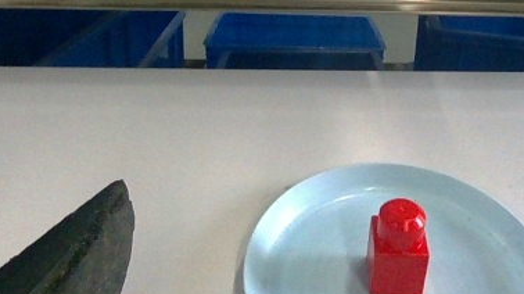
the pale blue plate at 302,289 lateral displacement:
1.8 cm to the left
offset from gripper axis to the red block at 398,250:
3.6 cm to the right, 17.0 cm down
gripper advance to level with the red block at 398,250:
14.4 cm
